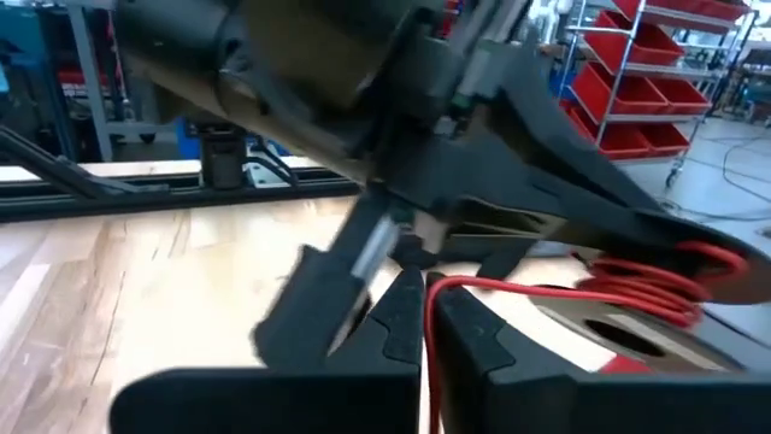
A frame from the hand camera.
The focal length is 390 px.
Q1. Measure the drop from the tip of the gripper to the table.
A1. 15.8 cm

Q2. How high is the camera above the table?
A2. 22.3 cm

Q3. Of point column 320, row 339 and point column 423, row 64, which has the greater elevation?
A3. Point column 423, row 64

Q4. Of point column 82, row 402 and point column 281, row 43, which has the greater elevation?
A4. Point column 281, row 43

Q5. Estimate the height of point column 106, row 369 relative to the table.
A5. 0.0 cm

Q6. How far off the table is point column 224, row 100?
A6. 19.1 cm

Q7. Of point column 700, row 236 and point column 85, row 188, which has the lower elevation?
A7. Point column 85, row 188

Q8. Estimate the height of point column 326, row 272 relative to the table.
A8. 16.0 cm

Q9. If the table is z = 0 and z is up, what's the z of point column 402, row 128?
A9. 19.3 cm

